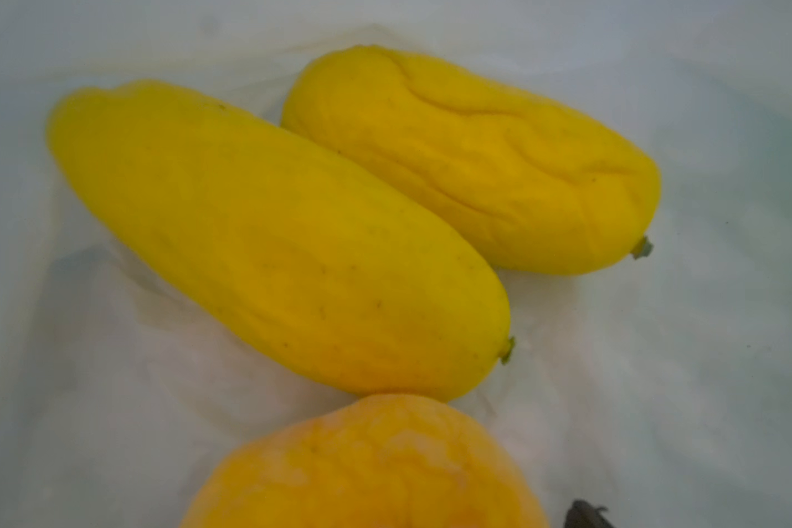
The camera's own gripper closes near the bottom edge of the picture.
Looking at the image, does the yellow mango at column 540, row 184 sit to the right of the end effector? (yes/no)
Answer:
yes
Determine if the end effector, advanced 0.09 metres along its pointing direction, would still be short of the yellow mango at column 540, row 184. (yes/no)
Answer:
no
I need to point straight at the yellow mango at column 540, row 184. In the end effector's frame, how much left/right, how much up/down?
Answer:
right by 0.038 metres and up by 0.072 metres
